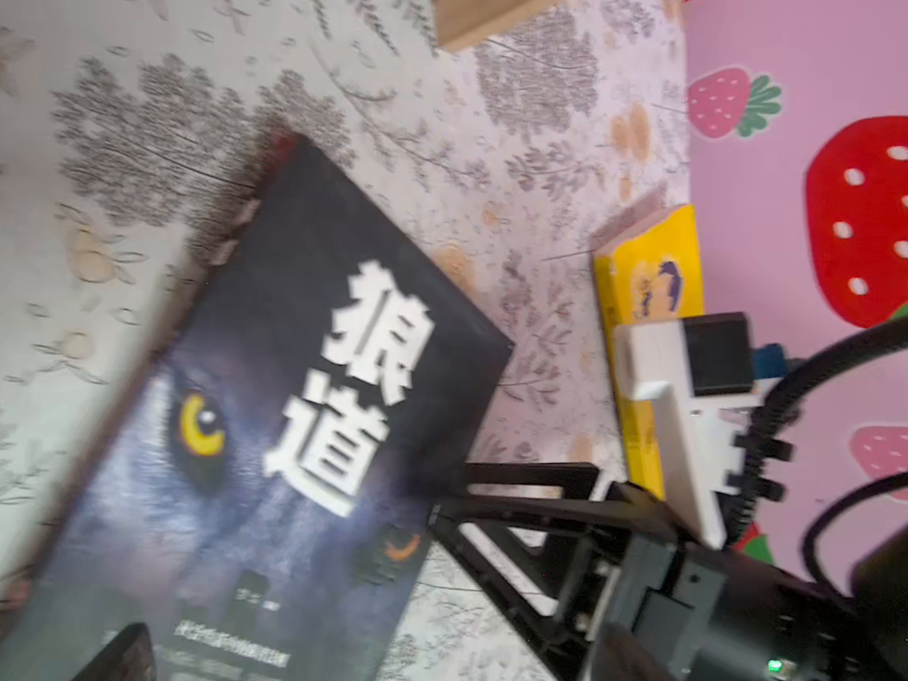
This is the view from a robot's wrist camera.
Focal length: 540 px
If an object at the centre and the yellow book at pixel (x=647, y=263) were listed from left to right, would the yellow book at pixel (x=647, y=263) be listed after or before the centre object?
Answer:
after
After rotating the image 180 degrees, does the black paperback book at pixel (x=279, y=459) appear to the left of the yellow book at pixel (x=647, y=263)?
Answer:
no
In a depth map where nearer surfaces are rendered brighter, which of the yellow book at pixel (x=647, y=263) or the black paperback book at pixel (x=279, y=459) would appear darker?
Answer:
the yellow book
